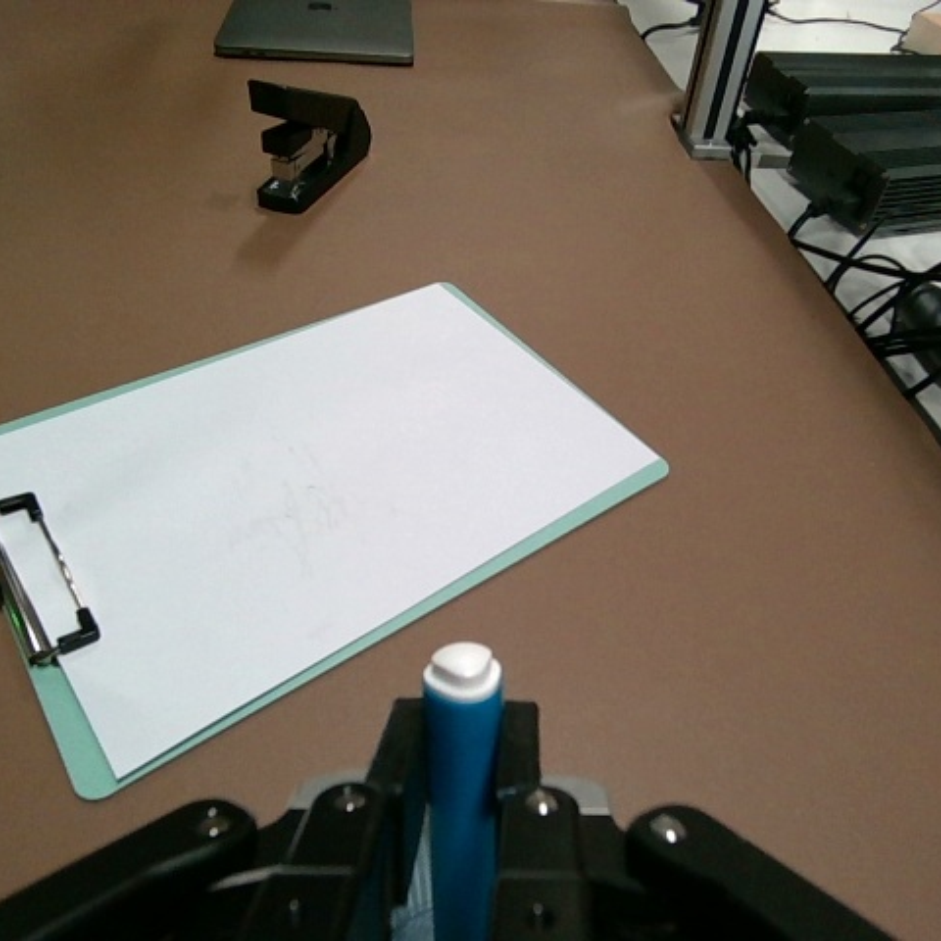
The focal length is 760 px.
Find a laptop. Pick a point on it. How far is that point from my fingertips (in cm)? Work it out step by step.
Where the fingertips would meet: pixel (468, 750), depth ≈ 16.4 cm
Laptop: pixel (328, 30), depth ≈ 85.6 cm
Forward = object depth - fingertip depth = 85.6 - 16.4 = 69.2 cm
Right of the fingertips ≈ -20.5 cm
Down from the fingertips ≈ -56.5 cm
Straight-line distance = √(forward² + right² + down²) = √(69.2² + (-20.5)² + (-56.5)²) = 91.7 cm
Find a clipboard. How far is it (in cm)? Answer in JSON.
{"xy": [432, 406], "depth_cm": 43.6}
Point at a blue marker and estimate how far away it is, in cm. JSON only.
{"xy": [463, 696], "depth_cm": 14.1}
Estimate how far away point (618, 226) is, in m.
0.61
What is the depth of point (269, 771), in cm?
28.4
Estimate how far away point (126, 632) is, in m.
0.32
